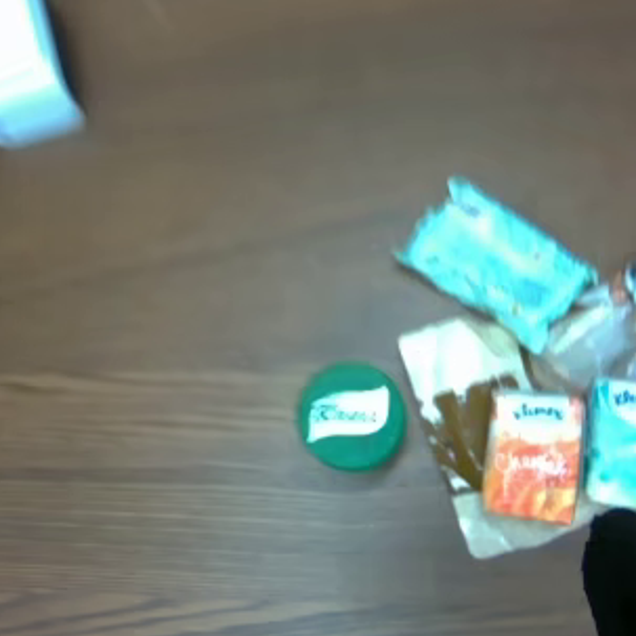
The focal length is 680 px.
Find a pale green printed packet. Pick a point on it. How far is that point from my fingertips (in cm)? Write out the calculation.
Where the fingertips would meet: pixel (261, 540), depth ≈ 9.5 cm
Pale green printed packet: pixel (475, 250), depth ≈ 47.7 cm
Forward = object depth − fingertip depth = 47.7 − 9.5 = 38.2 cm
Right of the fingertips ≈ 14.9 cm
Down from the fingertips ≈ -6.3 cm
Straight-line distance = √(forward² + right² + down²) = √(38.2² + 14.9² + (-6.3)²) = 41.5 cm
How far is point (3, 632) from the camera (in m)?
0.499
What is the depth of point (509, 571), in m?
0.445
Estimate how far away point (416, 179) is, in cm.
52.3
